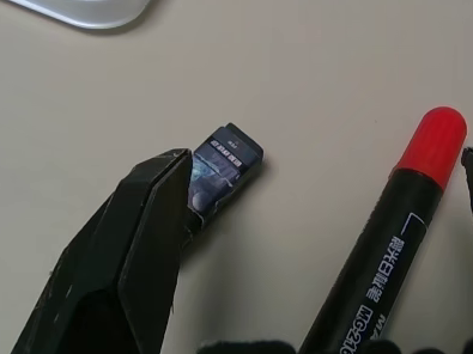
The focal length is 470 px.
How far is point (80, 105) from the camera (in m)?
0.162
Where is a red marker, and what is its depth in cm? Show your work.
Location: (388, 236)
Edge pixels: (365, 226), (415, 252)
Size in pixels = sqrt((415 - 365)^2 + (252 - 226)^2) = 56 px
Real size: about 1.6 cm
Depth = focal length * real size / size in pixels = 470 * 1.6 / 56 = 13.4 cm
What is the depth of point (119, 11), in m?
0.172
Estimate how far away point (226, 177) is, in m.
0.145
